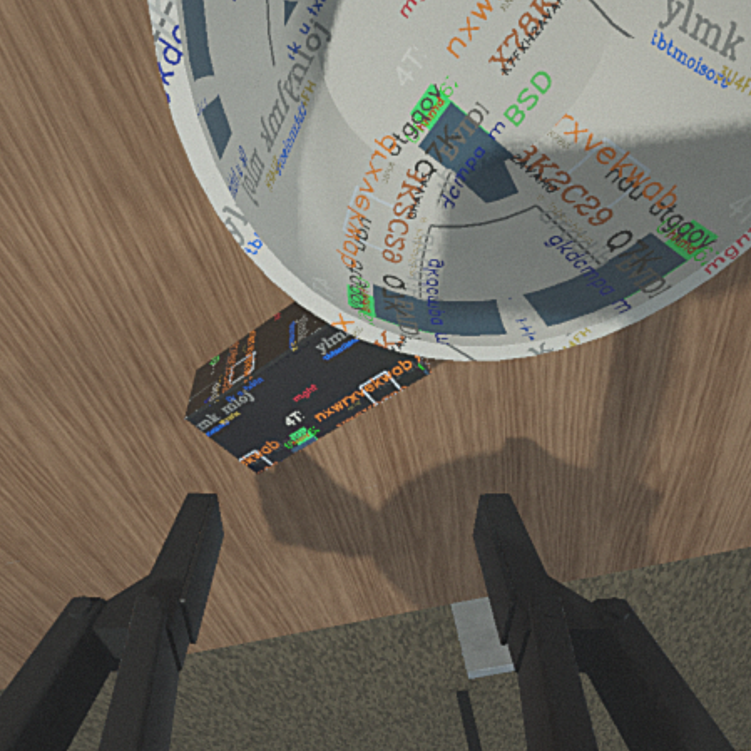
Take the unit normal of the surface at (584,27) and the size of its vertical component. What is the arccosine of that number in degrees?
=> 0
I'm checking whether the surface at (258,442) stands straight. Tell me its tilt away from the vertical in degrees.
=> 90
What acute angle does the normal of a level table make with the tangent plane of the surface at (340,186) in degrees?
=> 34
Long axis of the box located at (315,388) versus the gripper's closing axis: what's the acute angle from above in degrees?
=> 36
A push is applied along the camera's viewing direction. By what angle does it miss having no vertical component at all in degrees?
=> 52
